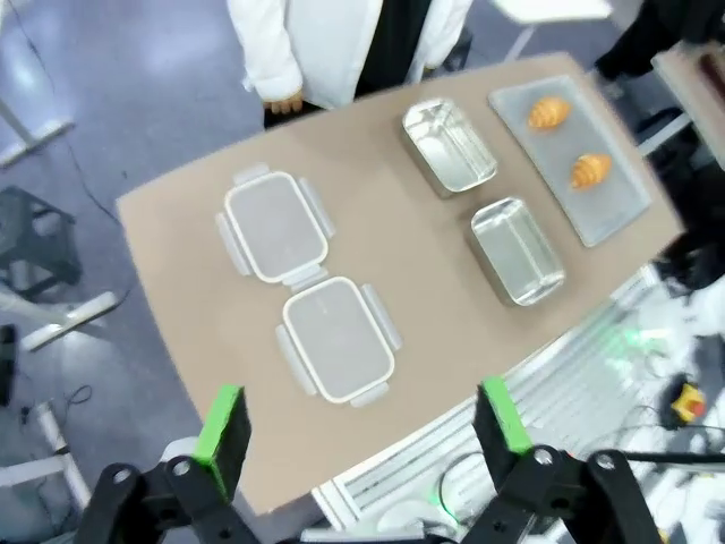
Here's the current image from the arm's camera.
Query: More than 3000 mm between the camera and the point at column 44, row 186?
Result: no
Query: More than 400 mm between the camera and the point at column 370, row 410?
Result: yes
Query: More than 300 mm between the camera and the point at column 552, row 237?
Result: yes
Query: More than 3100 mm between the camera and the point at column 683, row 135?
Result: no
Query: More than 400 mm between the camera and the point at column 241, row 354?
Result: yes
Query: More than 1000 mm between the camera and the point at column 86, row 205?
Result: yes
